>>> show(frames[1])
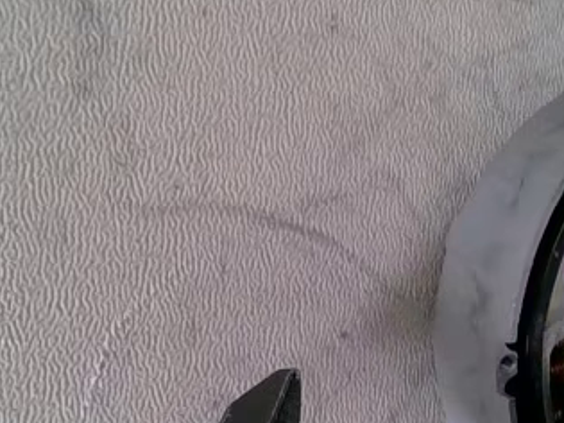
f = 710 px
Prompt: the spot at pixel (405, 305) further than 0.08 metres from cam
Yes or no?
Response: yes

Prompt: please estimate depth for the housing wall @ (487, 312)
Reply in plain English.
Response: It's 0.100 metres away.

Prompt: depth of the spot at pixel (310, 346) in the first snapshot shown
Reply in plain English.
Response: Around 0.117 metres.

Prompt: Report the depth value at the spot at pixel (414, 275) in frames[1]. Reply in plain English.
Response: Approximately 0.121 metres.

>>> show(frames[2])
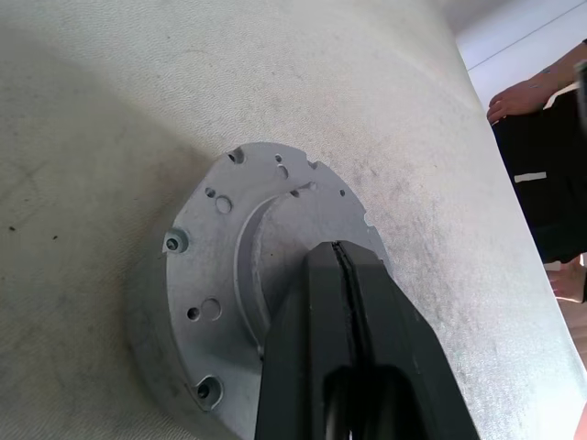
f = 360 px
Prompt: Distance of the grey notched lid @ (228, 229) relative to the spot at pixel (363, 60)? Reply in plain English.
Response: My estimate is 0.254 metres.

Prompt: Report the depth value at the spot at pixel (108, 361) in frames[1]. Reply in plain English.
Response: Looks like 0.109 metres.

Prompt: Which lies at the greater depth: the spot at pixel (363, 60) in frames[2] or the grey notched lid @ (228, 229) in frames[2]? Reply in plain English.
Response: The spot at pixel (363, 60) in frames[2] is the more distant one.

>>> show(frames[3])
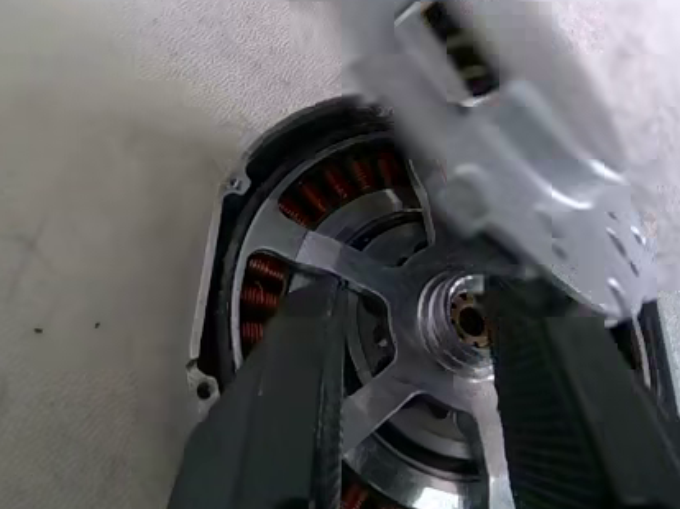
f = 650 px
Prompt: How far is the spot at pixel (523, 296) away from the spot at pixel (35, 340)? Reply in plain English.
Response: Looks like 0.073 metres.

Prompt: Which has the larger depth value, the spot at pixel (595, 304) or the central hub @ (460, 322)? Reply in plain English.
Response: The central hub @ (460, 322).

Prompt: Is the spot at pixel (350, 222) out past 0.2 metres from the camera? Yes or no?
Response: no

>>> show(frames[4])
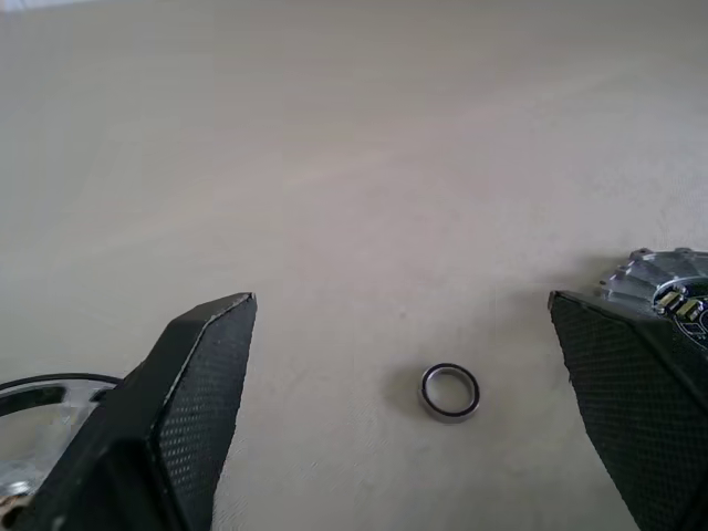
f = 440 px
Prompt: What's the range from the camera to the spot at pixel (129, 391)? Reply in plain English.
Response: Roughly 0.062 metres from the viewpoint.

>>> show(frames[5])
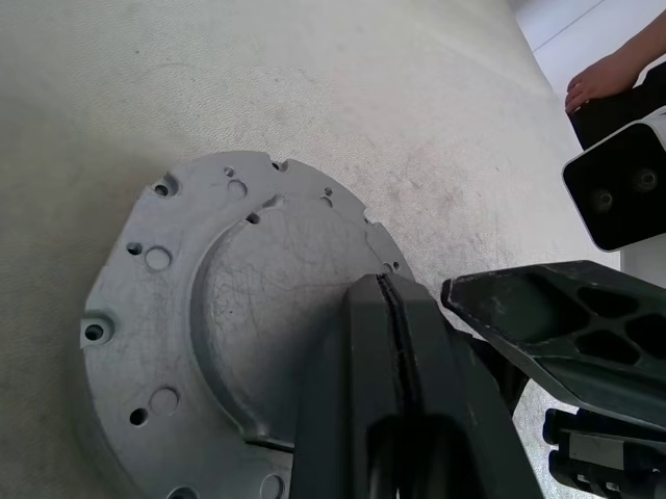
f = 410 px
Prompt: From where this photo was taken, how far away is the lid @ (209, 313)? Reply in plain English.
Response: Maybe 0.085 metres.

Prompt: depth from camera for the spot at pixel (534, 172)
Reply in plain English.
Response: 0.356 metres.

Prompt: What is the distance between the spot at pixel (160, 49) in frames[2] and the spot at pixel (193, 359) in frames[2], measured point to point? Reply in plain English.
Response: About 0.129 metres.

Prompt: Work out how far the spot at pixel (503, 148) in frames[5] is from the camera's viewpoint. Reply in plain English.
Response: Estimated at 0.325 metres.

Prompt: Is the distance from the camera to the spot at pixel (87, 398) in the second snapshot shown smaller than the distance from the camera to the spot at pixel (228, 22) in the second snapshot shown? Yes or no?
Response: yes

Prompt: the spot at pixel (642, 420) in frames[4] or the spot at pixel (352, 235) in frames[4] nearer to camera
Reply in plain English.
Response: Looks like the spot at pixel (642, 420) in frames[4].

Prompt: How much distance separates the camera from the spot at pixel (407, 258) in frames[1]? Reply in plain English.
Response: Close to 0.121 metres.

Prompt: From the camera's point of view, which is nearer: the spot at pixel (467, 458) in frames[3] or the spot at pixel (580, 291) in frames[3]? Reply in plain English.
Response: The spot at pixel (580, 291) in frames[3] is in front.

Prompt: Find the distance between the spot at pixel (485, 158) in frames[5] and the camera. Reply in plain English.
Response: 0.294 metres, roughly.

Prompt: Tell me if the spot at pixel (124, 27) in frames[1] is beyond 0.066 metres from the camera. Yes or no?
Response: yes

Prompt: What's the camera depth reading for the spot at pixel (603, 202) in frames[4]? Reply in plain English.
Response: Close to 0.208 metres.

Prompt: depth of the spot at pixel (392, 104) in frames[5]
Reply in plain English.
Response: Somewhere near 0.233 metres.

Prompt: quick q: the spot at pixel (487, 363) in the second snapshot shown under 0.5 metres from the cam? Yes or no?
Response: yes

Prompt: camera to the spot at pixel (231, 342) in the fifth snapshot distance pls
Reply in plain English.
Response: I'd estimate 0.086 metres.

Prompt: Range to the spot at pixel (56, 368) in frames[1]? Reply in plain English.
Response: It's roughly 0.107 metres from the lens.

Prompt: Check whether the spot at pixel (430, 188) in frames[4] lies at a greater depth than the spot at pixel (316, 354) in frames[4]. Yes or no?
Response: yes

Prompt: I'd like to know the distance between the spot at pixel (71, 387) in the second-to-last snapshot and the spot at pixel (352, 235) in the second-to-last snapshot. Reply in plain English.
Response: Somewhere around 0.118 metres.

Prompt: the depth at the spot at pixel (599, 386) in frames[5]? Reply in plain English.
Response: Maybe 0.080 metres.

